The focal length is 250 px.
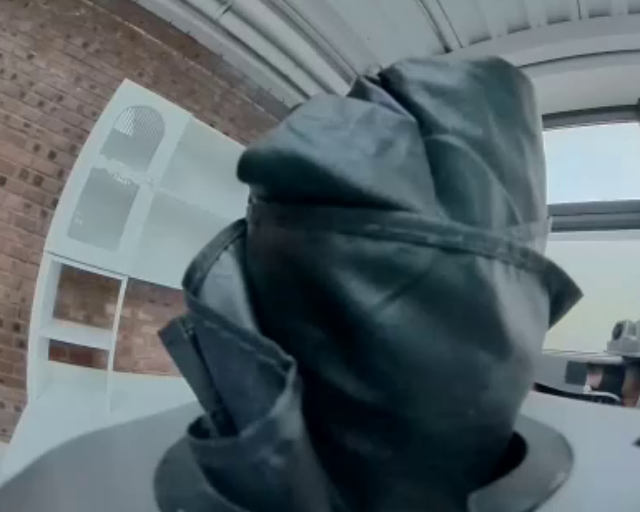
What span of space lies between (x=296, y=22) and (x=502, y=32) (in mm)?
1221

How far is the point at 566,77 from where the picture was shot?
725 millimetres

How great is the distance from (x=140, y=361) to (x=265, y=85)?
1.691m

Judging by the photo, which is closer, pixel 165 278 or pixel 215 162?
pixel 165 278

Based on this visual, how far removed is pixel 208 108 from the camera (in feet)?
3.994

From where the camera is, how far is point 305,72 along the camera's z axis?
126.4cm

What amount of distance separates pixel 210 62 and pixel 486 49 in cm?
156.1

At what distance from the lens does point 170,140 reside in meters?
0.834

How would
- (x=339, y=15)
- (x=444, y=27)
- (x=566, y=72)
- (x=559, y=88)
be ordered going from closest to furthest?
(x=566, y=72), (x=559, y=88), (x=444, y=27), (x=339, y=15)

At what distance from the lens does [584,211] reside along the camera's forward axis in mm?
790

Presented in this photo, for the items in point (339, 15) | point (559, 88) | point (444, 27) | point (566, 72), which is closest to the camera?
point (566, 72)

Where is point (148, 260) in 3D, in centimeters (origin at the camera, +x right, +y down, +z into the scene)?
(-74.1, 2.1, 100.5)

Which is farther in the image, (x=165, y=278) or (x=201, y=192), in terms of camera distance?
(x=201, y=192)

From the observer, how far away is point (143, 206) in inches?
31.16

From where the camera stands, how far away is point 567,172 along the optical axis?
2.987 feet

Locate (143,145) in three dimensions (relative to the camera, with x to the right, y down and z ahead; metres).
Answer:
(-0.638, -0.383, 0.778)

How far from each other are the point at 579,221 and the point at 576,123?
0.626m

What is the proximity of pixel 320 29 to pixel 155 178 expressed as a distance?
1.348 meters

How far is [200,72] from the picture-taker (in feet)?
3.801

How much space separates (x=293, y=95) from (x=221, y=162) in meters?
0.663

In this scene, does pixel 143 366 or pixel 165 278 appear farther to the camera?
pixel 143 366

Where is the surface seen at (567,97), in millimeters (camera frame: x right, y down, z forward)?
(1313, -878, 818)

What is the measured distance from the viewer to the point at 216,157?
1.144 meters
